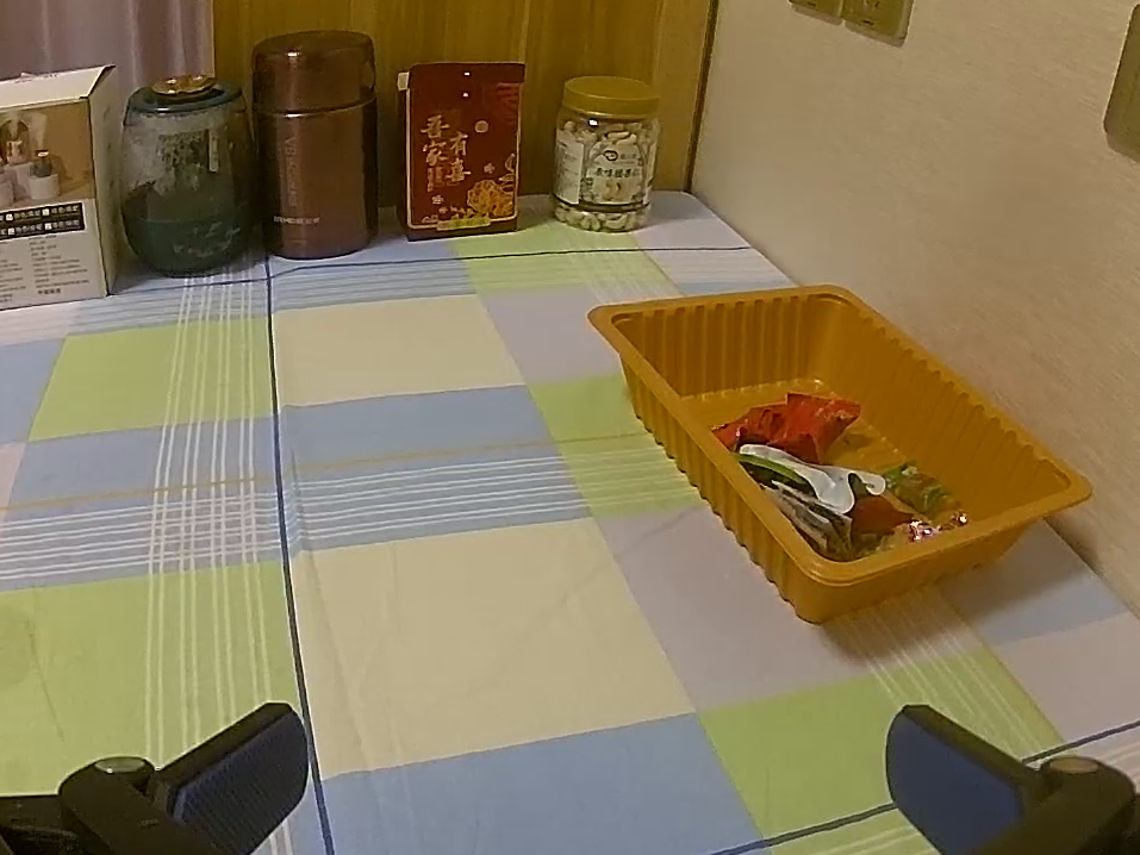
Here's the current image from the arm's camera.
Q1. Down or up in the picture: which way must the orange plastic tray @ (697, 357) go to end up at the brown canister?
A1. Up

Q2. Someone wants to drag the white box @ (29, 143) to the red packet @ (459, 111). Do they drag it right or left in the picture?
A2. Right

Q3. The orange plastic tray @ (697, 357) doesn't move. Which way, right or left, does the red packet need to travel in the image to reach it?
A3. Right

Q4. The white box @ (29, 143) stays put; if you carried the yellow-lidded jar there, would you move it right or left across the image?
A4. Left

Q5. On the screen, to get to the yellow-lidded jar, which vertical direction does the orange plastic tray @ (697, 357) need to take?
A5. Up

